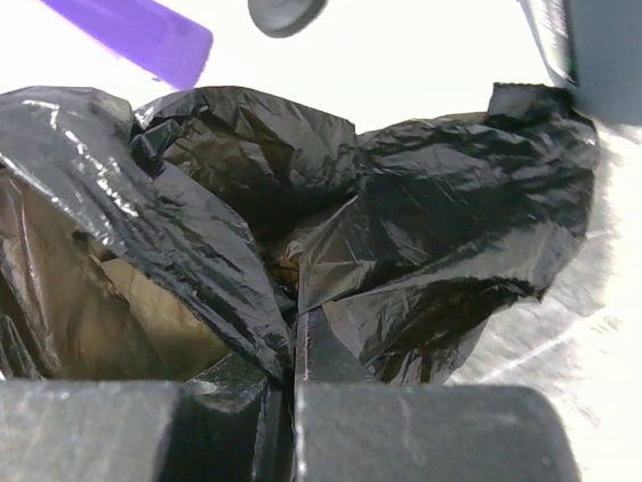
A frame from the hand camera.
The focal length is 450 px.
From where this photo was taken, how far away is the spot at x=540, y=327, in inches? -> From where the picture was taken, the spot at x=540, y=327 is about 13.3 inches away.
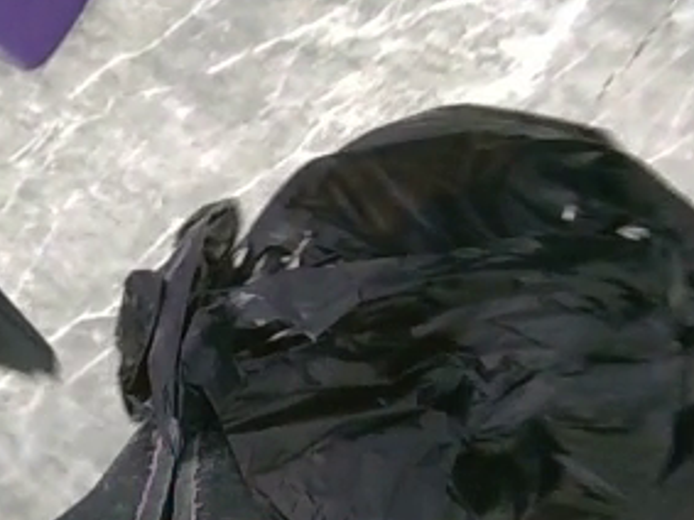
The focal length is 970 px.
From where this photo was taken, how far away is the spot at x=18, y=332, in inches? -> From where the picture was taken, the spot at x=18, y=332 is about 12.5 inches away.
